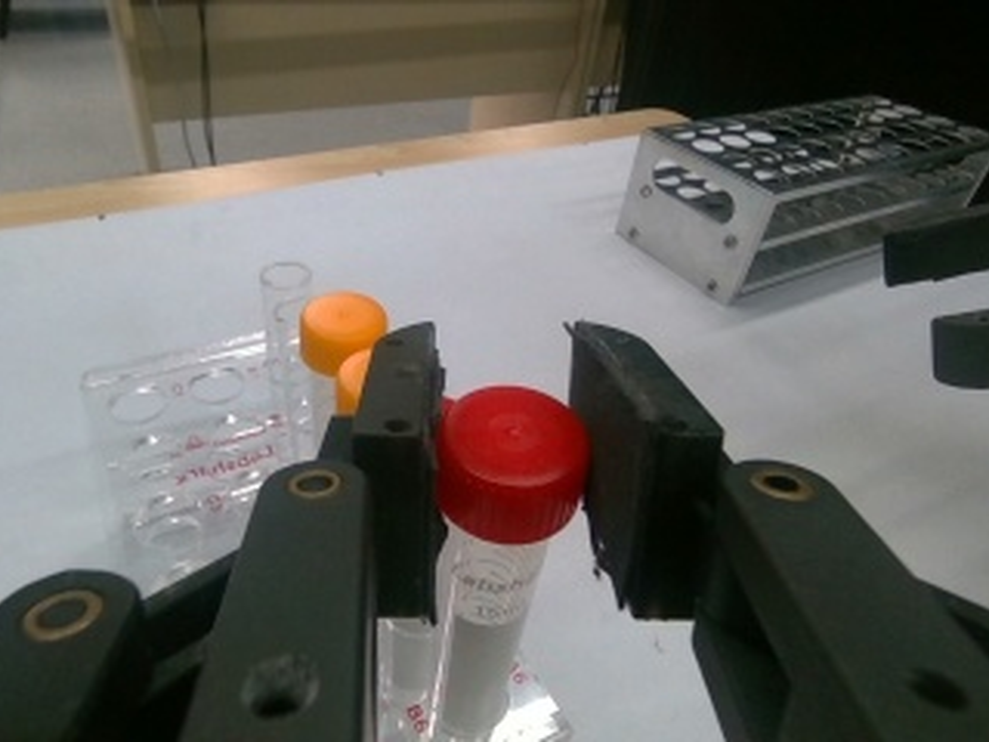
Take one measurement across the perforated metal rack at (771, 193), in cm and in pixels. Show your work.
Actual size ~ 25.8 cm
Opposite edges: (618, 225), (985, 170)
Size in pixels = sqrt((985 - 618)**2 + (225 - 170)**2) = 371 px
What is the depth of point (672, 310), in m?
0.39
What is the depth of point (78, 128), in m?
2.33
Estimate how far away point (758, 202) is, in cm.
36.4
